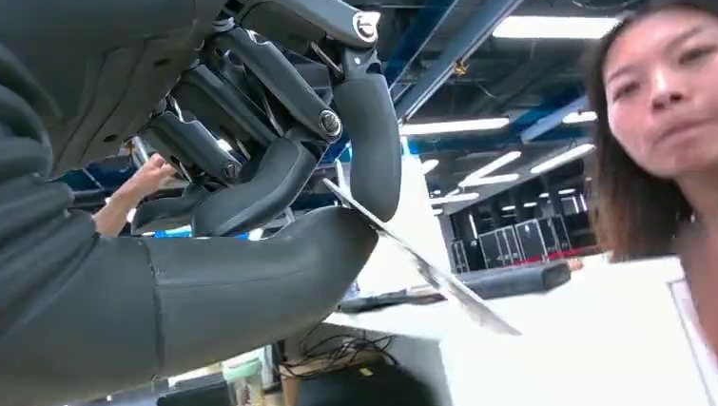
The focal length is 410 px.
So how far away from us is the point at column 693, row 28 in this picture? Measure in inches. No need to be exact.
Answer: Approximately 14 inches
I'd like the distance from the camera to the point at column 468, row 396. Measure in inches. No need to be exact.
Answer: Approximately 8 inches
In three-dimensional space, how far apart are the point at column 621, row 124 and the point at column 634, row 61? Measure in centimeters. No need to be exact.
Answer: Approximately 6 centimeters
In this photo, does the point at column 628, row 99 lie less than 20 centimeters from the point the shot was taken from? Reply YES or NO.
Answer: NO
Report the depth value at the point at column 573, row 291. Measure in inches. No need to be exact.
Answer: Approximately 9 inches
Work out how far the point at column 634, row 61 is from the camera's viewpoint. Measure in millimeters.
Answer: Approximately 380 millimeters
